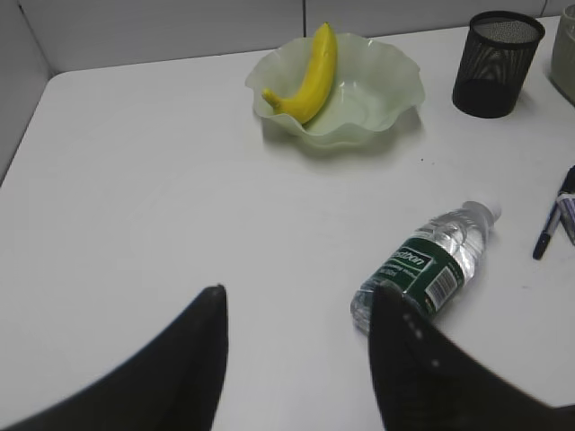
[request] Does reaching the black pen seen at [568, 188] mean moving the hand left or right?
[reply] right
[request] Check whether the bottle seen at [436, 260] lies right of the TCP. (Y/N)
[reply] Y
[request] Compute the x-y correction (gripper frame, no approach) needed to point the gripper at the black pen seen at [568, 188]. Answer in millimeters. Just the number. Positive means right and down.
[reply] (283, 79)
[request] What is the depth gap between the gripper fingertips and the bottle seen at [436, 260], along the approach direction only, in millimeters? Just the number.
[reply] 210
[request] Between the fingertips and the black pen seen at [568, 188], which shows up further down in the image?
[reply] the fingertips
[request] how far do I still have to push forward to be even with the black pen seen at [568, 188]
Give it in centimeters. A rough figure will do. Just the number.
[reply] 33
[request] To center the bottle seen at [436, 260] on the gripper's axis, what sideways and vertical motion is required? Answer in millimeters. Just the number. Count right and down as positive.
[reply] (112, 95)
